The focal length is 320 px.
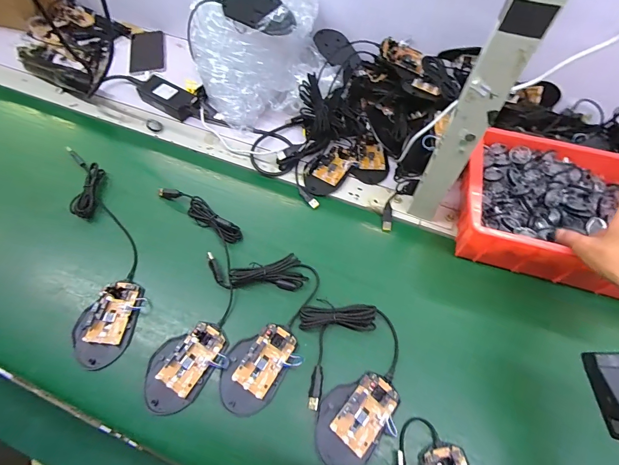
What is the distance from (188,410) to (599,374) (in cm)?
41.4

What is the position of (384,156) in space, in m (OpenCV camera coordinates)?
(0.134, -0.135, 0.570)

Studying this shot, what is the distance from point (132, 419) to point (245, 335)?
0.155 meters

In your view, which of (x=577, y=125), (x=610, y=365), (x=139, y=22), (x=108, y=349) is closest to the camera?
(x=610, y=365)

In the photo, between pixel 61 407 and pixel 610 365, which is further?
pixel 61 407

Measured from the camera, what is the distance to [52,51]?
2.248ft

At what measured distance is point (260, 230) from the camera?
19.37 inches

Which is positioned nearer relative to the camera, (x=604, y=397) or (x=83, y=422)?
(x=604, y=397)

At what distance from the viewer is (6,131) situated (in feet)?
2.909

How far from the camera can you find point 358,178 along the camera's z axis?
546mm

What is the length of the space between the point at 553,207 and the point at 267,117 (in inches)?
19.44

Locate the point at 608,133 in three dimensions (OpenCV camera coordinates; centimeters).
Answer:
(51.4, -17.0, 55.2)

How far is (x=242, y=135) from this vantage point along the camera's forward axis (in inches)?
23.19

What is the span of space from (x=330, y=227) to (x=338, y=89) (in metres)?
0.246

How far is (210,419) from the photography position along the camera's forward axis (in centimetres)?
37.7

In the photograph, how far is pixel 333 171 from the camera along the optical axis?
1.777 ft

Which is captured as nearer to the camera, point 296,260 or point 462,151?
point 462,151

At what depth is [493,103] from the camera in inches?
12.44

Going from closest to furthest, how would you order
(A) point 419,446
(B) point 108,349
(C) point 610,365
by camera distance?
(C) point 610,365 → (A) point 419,446 → (B) point 108,349

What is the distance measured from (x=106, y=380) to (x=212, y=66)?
0.490 m

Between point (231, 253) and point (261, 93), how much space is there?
12.08 inches

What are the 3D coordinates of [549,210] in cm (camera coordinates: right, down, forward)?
(33.6, -3.0, 45.0)

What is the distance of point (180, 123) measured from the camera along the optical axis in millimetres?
612
